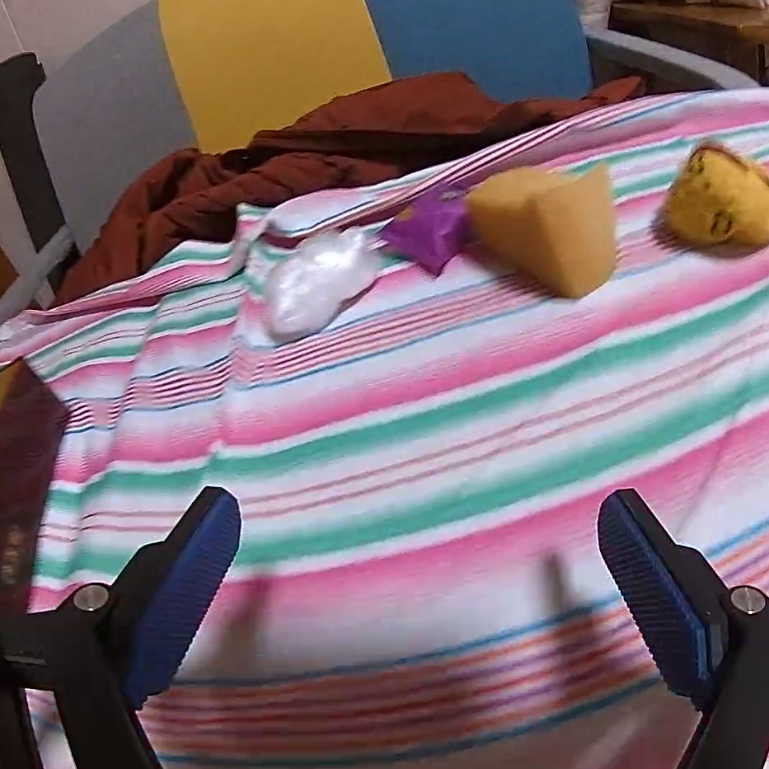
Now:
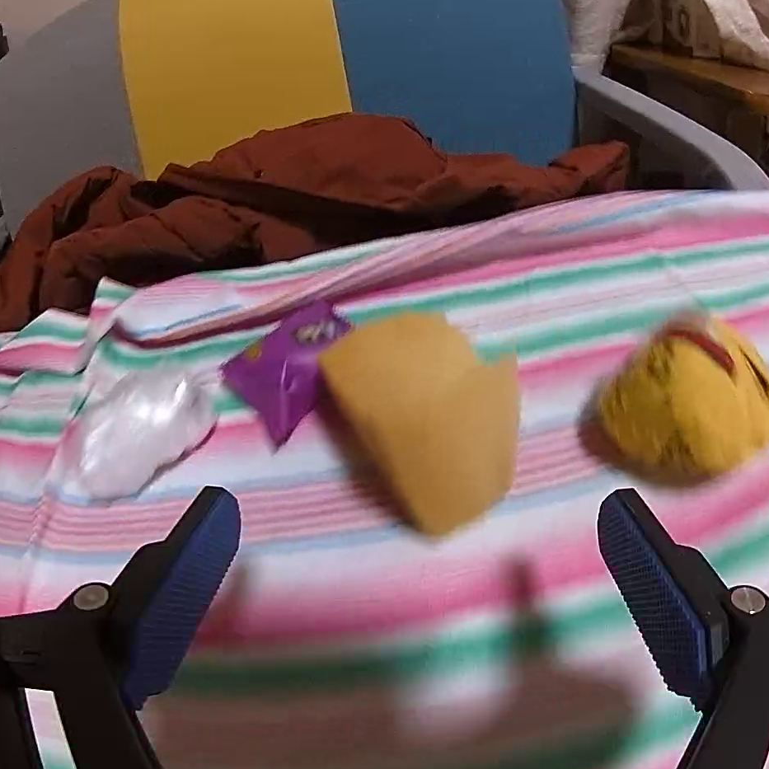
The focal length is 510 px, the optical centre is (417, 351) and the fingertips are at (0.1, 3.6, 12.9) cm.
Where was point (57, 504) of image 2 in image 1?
[247, 352]
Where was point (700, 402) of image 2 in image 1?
[730, 184]
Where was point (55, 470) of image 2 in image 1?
[242, 327]
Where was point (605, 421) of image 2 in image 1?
[671, 214]
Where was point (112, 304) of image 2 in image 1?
[256, 218]
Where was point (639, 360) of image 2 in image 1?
[683, 169]
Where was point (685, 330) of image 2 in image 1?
[710, 146]
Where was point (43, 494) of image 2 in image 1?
[231, 350]
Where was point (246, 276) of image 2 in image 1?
[366, 189]
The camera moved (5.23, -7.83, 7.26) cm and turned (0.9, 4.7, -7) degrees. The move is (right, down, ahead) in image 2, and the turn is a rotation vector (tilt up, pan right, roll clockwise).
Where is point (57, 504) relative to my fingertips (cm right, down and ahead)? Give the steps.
Same point in image 1: (247, 352)
Lens distortion: too large to triangulate
Depth: about 18.3 cm
Right of the camera: about -16.6 cm
Down from the camera: about 7.0 cm
Offset = (right, down, depth) - fingertips = (-16.6, 7.0, 18.3) - (0.1, 3.6, 12.9) = (-16.7, 3.4, 5.4) cm
Between the fingers? no
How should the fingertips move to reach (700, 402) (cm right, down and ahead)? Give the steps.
Same point in image 1: (730, 184)
Lens distortion: too large to triangulate
Depth: about 15.0 cm
Right of the camera: about 9.4 cm
Down from the camera: about 1.7 cm
Offset = (right, down, depth) - fingertips = (9.4, 1.7, 15.0) - (0.1, 3.6, 12.9) = (9.3, -1.9, 2.1) cm
Between the fingers? no
